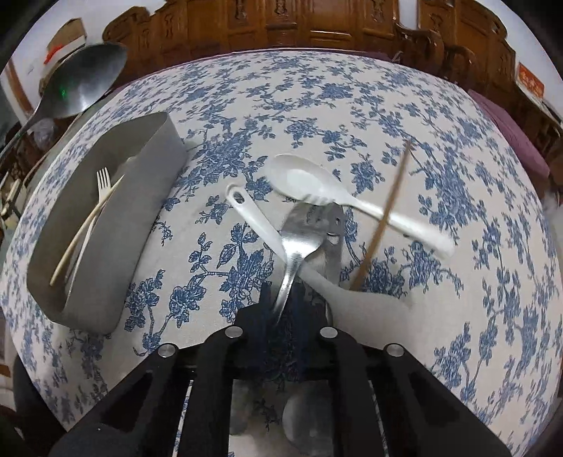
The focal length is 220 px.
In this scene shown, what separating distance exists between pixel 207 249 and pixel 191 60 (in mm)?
1162

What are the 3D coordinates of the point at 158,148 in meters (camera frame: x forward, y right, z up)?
(0.154, -0.104, 0.076)

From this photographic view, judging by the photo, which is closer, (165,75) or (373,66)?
(373,66)

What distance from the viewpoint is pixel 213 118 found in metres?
0.240

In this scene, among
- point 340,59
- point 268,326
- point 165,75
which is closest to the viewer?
point 268,326

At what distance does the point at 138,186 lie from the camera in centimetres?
14.1

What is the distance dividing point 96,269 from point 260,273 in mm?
116

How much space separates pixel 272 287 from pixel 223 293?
0.033 metres

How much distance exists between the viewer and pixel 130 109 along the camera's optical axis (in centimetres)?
33.6

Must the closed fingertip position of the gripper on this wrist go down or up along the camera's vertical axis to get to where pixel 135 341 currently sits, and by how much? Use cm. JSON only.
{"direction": "down", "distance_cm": 4.0}

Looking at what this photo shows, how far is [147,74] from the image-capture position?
32.97 inches

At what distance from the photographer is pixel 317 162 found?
7.17 inches

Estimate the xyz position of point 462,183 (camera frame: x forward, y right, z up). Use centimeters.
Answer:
(16.2, 19.1, 5.6)

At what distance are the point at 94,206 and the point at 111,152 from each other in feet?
0.234

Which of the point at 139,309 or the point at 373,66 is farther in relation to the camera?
the point at 373,66

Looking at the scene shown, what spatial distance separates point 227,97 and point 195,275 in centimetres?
27.2

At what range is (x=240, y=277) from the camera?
0.138 metres

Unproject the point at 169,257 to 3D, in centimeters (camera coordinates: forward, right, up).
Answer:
(15.1, -8.5, -1.5)

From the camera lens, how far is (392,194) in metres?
0.160

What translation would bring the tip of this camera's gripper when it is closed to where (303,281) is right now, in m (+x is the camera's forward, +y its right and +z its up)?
(0.003, 0.013, 0.009)

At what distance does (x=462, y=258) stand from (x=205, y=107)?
1.168ft

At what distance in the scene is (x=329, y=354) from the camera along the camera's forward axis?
0.233 ft

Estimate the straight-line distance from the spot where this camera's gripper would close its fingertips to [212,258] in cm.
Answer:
5.6

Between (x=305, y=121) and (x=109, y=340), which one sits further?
(x=305, y=121)

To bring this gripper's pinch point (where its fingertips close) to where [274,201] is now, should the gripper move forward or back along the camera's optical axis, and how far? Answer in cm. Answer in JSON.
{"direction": "forward", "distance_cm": 3.6}

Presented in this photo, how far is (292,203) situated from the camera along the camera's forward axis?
16.3 centimetres

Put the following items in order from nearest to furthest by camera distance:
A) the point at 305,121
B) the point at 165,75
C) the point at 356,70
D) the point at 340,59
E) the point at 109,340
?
the point at 109,340
the point at 305,121
the point at 356,70
the point at 340,59
the point at 165,75
